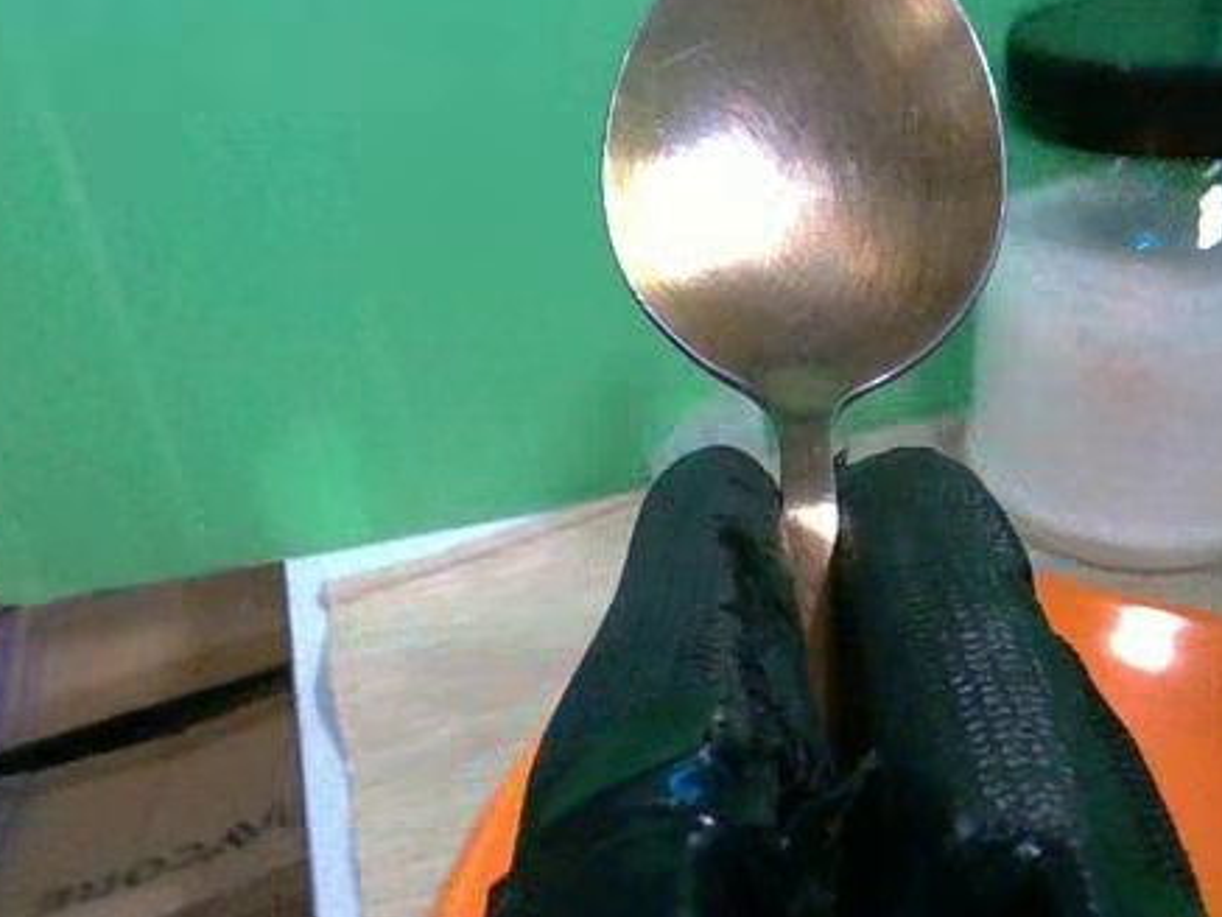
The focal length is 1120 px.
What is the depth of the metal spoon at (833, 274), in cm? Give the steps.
Real span ≈ 3.7 cm
Opposite edges: (677, 346), (1005, 196)
Span in the image = √((1005 - 677)² + (346 - 196)²) = 361 px
Depth = focal length × real span / span in the image = 1120 × 3.7 / 361 = 11.5 cm
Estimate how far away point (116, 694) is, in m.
0.596
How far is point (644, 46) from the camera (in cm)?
11.9
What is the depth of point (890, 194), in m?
0.115
